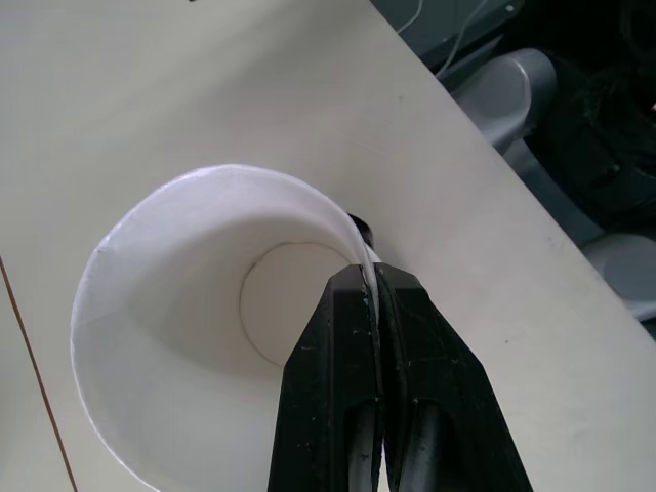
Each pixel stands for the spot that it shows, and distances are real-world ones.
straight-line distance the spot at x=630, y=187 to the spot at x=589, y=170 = 1.7 inches
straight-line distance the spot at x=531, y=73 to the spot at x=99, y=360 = 20.5 inches
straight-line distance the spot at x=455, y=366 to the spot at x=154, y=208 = 2.9 inches
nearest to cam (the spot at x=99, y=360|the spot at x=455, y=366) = the spot at x=455, y=366
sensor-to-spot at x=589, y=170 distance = 17.1 inches
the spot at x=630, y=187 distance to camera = 16.0 inches
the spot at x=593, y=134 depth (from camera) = 16.7 inches
